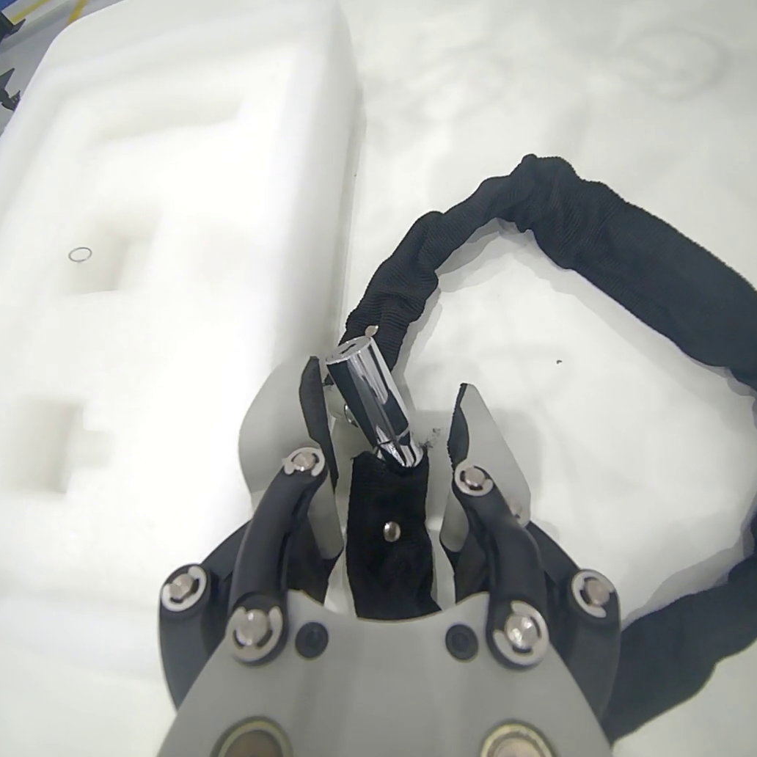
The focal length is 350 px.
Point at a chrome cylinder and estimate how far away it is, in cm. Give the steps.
Pixel: (369, 404)
Opposite edges: (348, 340), (394, 461)
Size in pixels = √((394 − 348)² + (461 − 340)²) = 129 px
Physical size ≈ 4.5 cm
Depth = focal length × physical size ÷ size in pixels = 350 × 4.5 ÷ 129 = 12.2 cm
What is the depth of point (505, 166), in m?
0.178
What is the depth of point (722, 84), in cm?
17.1
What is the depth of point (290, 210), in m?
0.144
